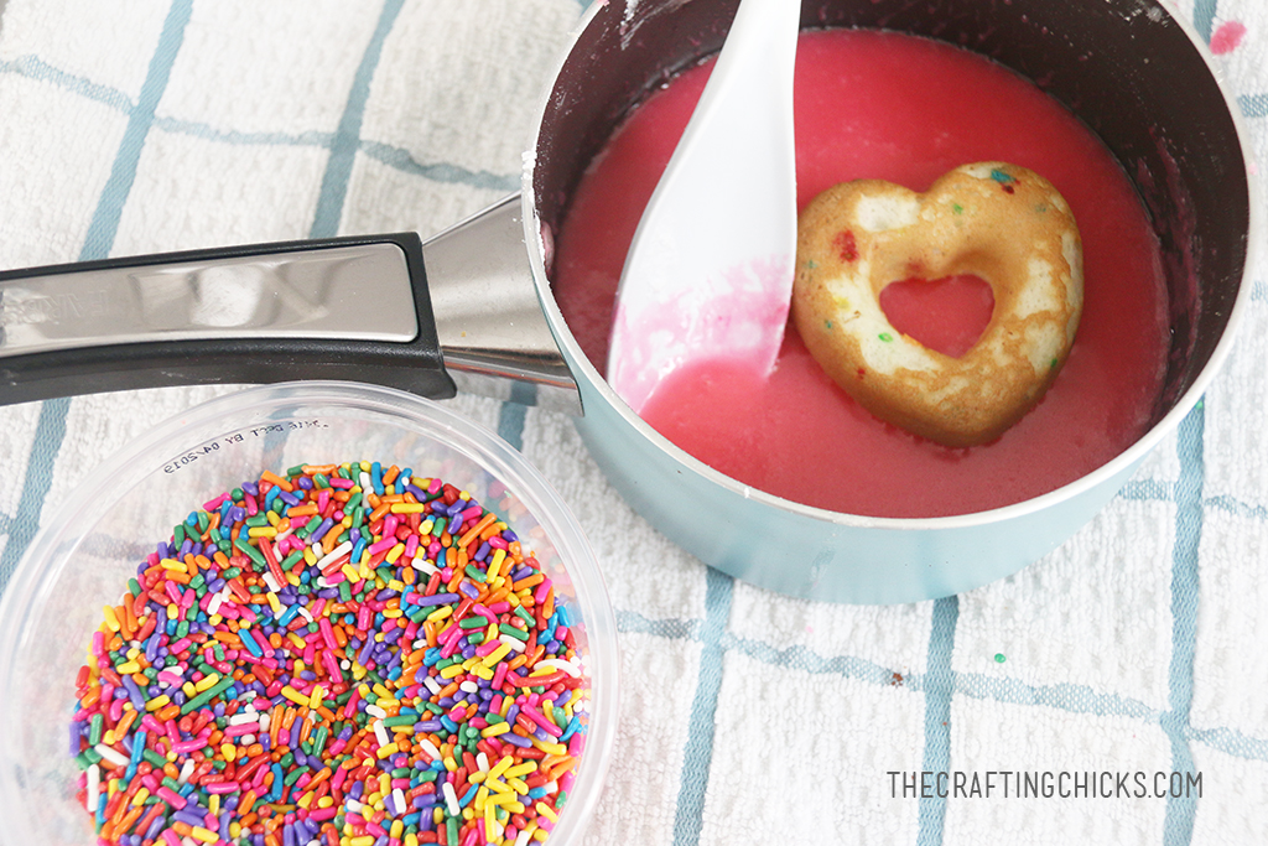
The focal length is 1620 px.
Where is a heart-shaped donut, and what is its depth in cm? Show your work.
Position in the image: (940, 248)
Endpoints: (793, 291), (1081, 299)
Size in the image = sqrt((1081 - 793)^2 + (299 - 291)^2) = 288 px
Real size ≈ 6.5 cm
Distance = focal length * real size / size in the image = 1620 * 6.5 / 288 = 36.6 cm
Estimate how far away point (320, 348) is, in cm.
35.1
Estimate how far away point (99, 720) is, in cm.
36.2
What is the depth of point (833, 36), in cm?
39.9
